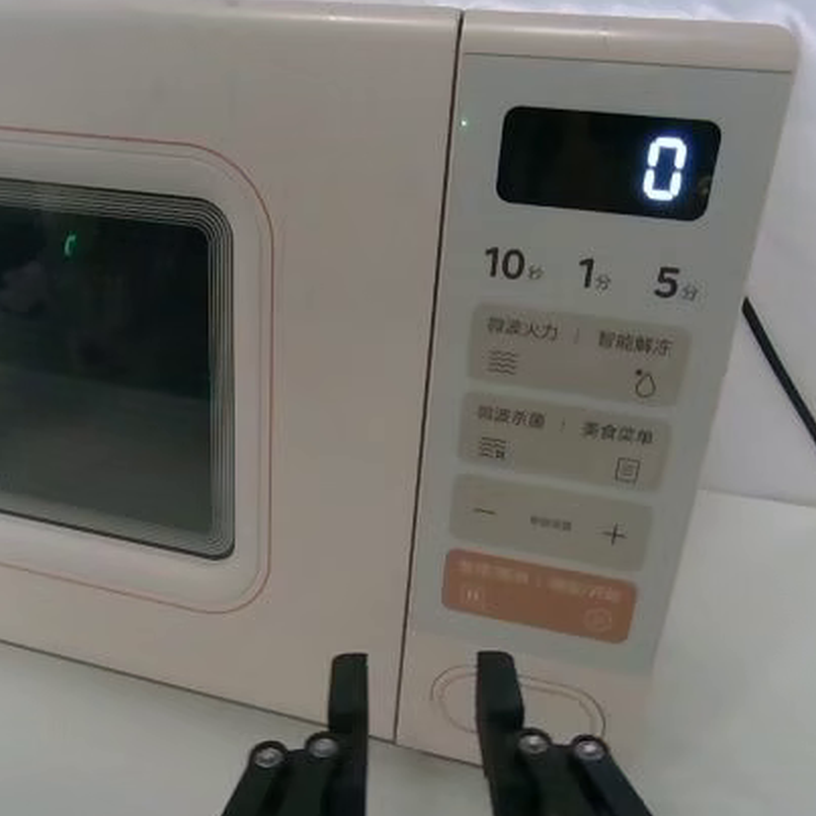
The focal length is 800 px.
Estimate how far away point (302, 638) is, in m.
0.281
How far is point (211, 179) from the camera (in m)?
0.231
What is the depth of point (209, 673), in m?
0.299
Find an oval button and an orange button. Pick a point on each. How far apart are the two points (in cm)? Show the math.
Oval button: pixel (555, 709), depth ≈ 26.3 cm
Orange button: pixel (539, 598), depth ≈ 24.9 cm
Offset in the image plane ≈ 4.1 cm
Depth offset = 26.3 - 24.9 = 1.4 cm
Distance = √(offset in the image plane² + depth offset²) = √(4.1² + 1.4²) = 4.3 cm
